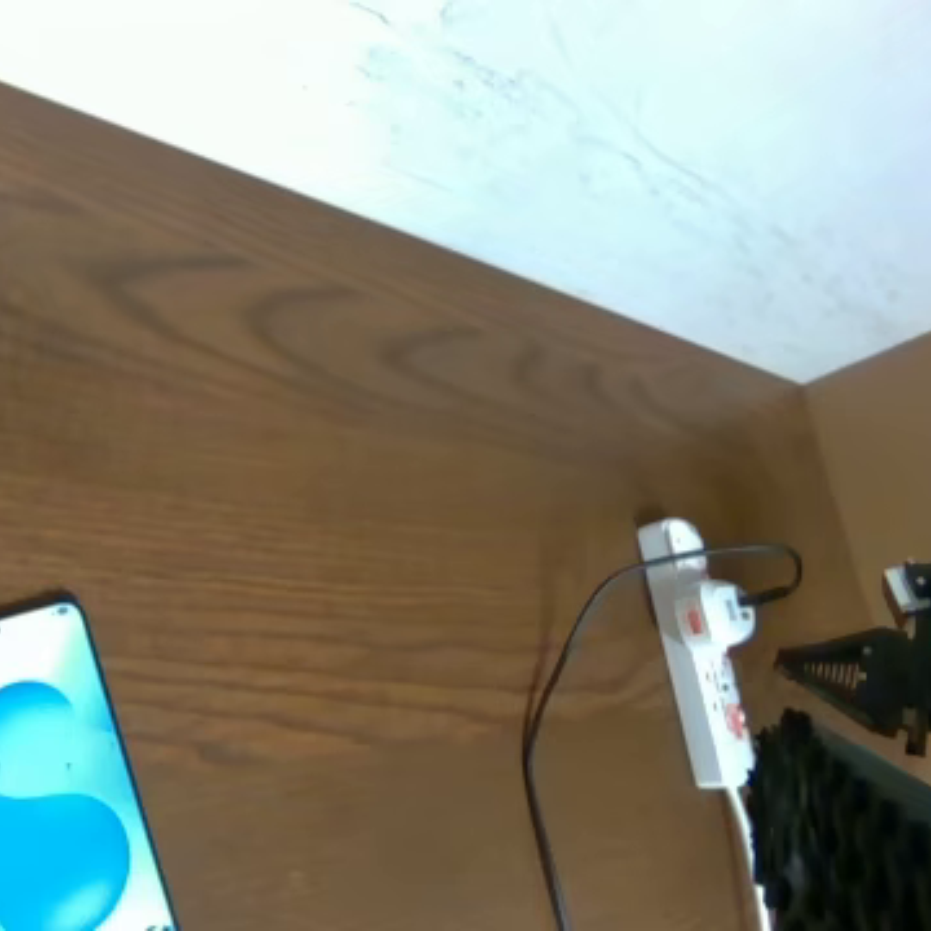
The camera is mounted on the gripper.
is the phone on the gripper's right side
Answer: nope
Tell me whether the jaws would still fall short of the phone once pushed 7 cm along their axis.
Answer: yep
Teleop check: in the wrist view, should I jog up or down to line up with the phone, and how far? Give it in cm. Count up as positive.
Answer: -21.5
